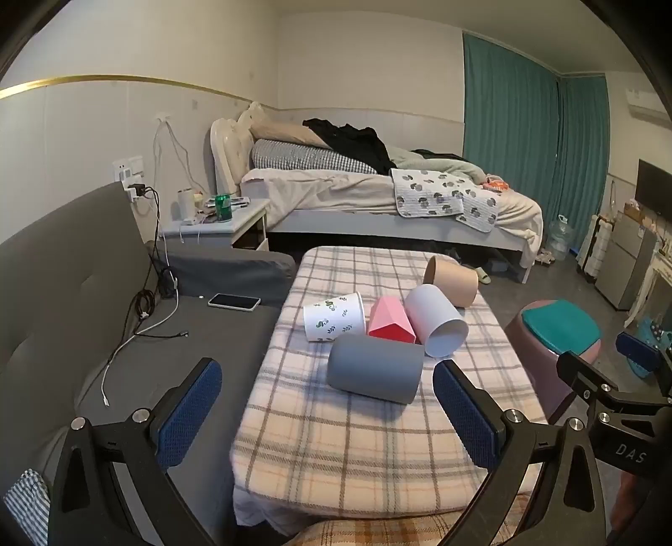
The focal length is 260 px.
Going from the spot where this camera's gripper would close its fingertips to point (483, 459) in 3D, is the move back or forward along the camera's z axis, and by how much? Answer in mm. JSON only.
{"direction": "back", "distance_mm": 75}

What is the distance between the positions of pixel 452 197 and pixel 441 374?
145.3 centimetres

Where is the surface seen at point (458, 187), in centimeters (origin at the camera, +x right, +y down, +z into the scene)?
(77.5, -58.7, 129.0)

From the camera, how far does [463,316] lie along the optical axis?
0.42 meters

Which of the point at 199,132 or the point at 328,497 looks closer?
the point at 328,497

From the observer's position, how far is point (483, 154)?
91.97 inches

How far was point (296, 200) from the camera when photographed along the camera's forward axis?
138.9cm

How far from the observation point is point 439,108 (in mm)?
2136

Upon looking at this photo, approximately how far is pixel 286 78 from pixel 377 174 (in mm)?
1948

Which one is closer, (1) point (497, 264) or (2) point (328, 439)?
(2) point (328, 439)

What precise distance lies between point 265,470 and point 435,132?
308.2 cm

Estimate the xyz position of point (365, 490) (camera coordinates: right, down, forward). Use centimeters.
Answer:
(3.8, 19.3, 18.9)

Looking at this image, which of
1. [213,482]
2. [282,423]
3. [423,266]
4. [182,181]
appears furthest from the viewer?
[182,181]

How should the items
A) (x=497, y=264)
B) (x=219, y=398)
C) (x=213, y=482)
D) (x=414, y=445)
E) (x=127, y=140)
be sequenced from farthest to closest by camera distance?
(x=497, y=264) > (x=127, y=140) > (x=219, y=398) > (x=213, y=482) > (x=414, y=445)

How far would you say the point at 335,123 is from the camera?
93.31 inches

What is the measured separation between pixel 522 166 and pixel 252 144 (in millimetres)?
3118

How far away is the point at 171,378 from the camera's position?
518 mm

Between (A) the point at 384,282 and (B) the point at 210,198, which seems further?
(B) the point at 210,198

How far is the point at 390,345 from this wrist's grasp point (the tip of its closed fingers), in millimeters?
164

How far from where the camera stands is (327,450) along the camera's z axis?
23.0 cm

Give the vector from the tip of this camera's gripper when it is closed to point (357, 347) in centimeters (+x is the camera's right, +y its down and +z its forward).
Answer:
(3.5, 3.0, 14.5)

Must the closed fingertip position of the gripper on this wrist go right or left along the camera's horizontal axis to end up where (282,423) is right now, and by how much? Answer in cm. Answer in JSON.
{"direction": "left", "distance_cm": 4.9}

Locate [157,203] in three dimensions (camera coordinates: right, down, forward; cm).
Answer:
(-66.5, -33.2, 82.8)

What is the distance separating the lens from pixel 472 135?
224.1cm

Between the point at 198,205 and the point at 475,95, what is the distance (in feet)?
10.07

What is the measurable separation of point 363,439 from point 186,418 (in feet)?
0.73

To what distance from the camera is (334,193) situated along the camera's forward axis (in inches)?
53.87
